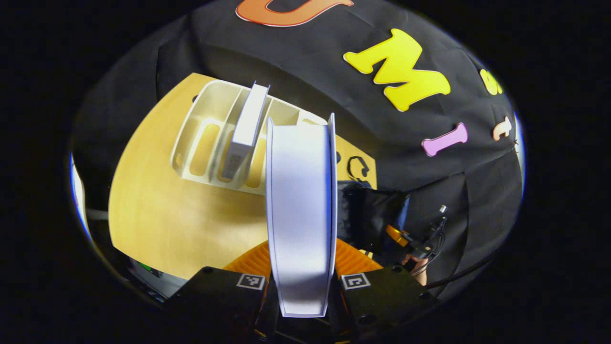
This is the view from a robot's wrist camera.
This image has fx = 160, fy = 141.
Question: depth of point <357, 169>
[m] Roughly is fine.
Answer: 0.73 meters

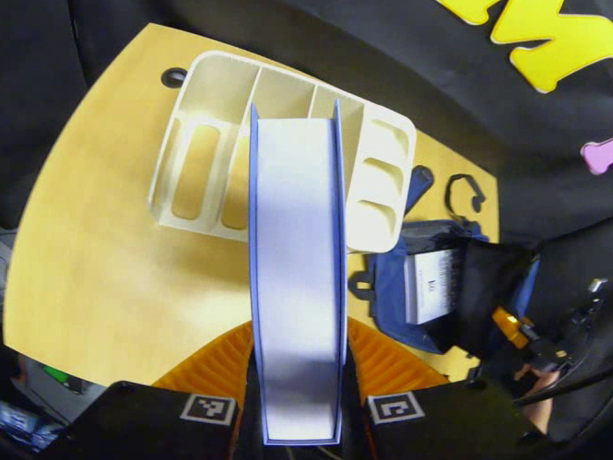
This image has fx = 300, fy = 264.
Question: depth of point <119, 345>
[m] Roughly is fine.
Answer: 0.34 meters

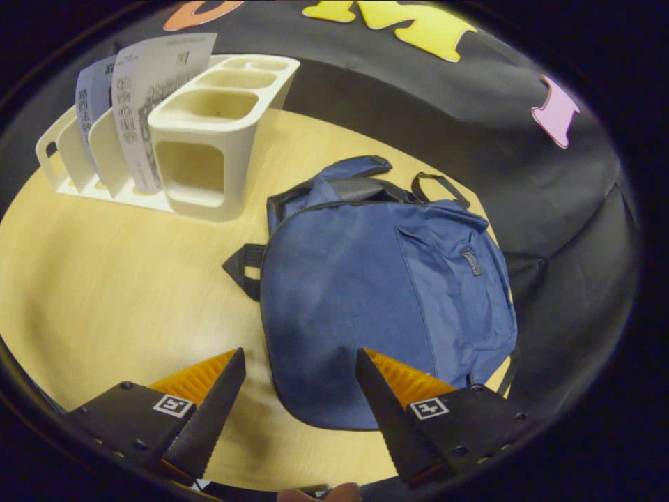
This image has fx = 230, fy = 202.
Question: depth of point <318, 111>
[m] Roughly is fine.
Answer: 0.48 meters

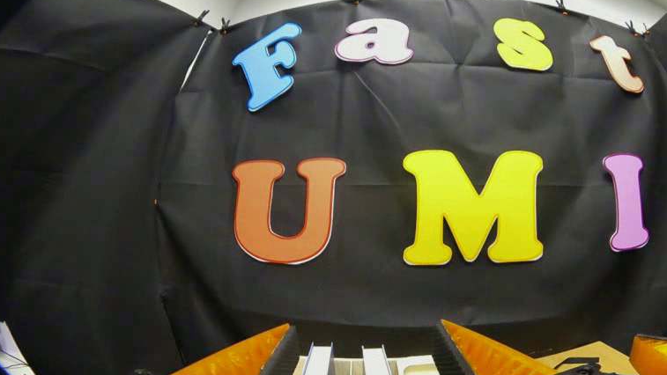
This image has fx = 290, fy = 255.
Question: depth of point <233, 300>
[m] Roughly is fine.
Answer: 0.65 meters

